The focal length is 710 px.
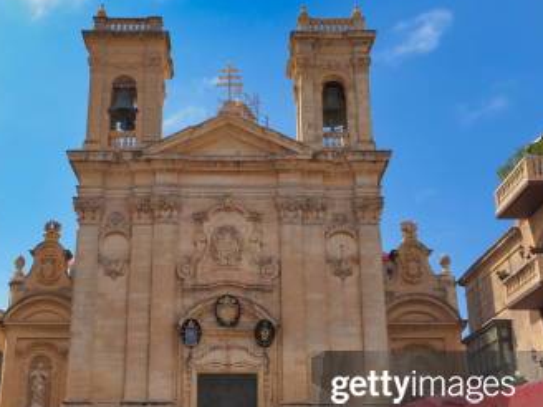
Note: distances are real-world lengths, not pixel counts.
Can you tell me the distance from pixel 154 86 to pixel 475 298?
54.8 ft

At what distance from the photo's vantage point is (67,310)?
28479 mm

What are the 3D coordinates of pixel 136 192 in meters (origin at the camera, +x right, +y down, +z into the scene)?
(-5.43, -0.43, 28.55)

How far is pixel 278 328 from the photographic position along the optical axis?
26.4 metres

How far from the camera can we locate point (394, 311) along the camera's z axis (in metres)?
30.2

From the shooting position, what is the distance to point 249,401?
25.7m

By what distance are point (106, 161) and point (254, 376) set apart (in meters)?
10.5

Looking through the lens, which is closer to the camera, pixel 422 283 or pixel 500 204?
pixel 500 204

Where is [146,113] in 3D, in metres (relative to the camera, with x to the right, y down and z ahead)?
(-5.38, -3.85, 30.86)

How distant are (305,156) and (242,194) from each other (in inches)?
116

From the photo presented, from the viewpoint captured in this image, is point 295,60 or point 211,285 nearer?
point 211,285

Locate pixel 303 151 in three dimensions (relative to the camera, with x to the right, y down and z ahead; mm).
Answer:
(1276, -2085, 29564)

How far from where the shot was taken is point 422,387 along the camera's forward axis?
603 inches

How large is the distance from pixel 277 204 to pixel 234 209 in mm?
1721

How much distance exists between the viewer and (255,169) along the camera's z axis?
29177mm

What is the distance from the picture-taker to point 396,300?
3037cm

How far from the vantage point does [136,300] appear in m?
26.7

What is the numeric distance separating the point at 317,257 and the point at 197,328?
5428mm

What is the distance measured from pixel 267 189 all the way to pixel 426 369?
9647 millimetres

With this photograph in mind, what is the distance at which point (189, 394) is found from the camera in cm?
2546

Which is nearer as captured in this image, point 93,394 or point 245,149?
point 93,394
